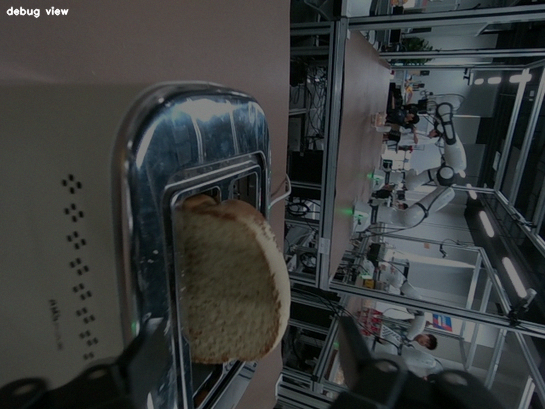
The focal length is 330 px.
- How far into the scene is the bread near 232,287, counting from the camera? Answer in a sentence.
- Relative to the camera, the bread near 232,287 sits at a depth of 18.3 centimeters.
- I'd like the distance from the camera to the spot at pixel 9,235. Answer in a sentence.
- In this image, the depth of the spot at pixel 9,235 is roughly 17.1 centimeters.
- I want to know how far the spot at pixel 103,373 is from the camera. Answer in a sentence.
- Along the camera's viewing axis, the spot at pixel 103,373 is 10.6 centimeters out.
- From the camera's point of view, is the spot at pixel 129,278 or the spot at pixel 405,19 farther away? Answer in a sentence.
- Comparing the spot at pixel 405,19 with the spot at pixel 129,278, the object at greater depth is the spot at pixel 405,19.
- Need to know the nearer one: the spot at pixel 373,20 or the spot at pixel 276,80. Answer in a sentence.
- Of the spot at pixel 373,20 and the spot at pixel 276,80, the shallower in depth is the spot at pixel 276,80.
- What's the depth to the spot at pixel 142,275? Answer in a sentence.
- The estimated depth of the spot at pixel 142,275 from the camera is 14.8 centimeters.
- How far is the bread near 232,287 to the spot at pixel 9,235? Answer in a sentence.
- Measured in 3D, the distance from the bread near 232,287 to the spot at pixel 9,235 is 11.9 centimeters.
